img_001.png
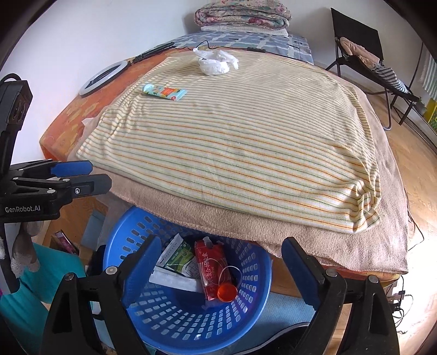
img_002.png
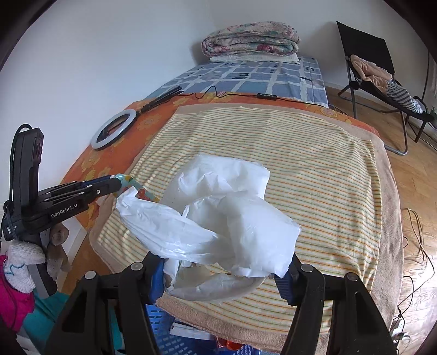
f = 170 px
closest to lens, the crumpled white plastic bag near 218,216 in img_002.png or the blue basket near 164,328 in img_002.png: crumpled white plastic bag
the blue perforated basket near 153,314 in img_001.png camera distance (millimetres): 224
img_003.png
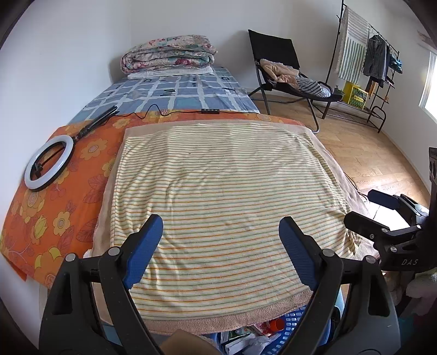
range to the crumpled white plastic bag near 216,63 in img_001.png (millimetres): 282
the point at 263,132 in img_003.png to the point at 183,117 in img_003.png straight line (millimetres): 278
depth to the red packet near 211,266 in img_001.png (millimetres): 375
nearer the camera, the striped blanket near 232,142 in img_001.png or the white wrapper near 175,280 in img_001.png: striped blanket
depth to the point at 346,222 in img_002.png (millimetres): 225
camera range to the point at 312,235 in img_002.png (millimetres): 227
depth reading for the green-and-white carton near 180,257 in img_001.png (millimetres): 371
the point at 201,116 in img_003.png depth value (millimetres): 584
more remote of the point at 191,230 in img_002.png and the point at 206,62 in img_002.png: point at 206,62 in img_002.png
